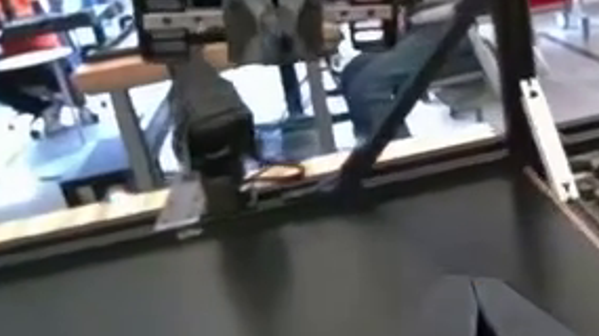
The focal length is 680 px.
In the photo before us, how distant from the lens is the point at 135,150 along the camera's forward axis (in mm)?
2242

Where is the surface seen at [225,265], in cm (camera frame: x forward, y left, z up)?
(73.5, 7.5, -10.3)

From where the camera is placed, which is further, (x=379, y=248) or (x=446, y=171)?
(x=446, y=171)

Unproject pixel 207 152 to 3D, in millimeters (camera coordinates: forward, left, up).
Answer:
(780, 99, 17)

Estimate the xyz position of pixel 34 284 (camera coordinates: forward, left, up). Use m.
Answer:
(0.797, 0.287, -0.129)

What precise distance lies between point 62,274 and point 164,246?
0.373 ft

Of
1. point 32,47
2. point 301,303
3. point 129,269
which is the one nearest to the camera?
point 301,303

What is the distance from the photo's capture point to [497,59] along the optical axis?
77.0cm

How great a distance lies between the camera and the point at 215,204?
2.689ft

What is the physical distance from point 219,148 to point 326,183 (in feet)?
0.44

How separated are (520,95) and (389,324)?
34.4 cm

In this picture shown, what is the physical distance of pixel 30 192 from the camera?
3829mm

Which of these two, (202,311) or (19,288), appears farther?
(19,288)

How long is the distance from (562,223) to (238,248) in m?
0.35

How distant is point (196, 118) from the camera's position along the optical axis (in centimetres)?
76.1

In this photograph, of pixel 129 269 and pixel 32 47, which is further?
pixel 32 47

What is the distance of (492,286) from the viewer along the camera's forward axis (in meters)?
0.10

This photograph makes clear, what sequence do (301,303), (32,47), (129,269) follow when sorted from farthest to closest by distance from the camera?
1. (32,47)
2. (129,269)
3. (301,303)

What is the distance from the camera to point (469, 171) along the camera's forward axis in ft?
2.68

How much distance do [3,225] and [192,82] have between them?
413 millimetres

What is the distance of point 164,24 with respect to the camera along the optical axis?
485 mm

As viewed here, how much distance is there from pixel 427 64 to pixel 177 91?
280 millimetres

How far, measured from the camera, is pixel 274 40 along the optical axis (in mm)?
448
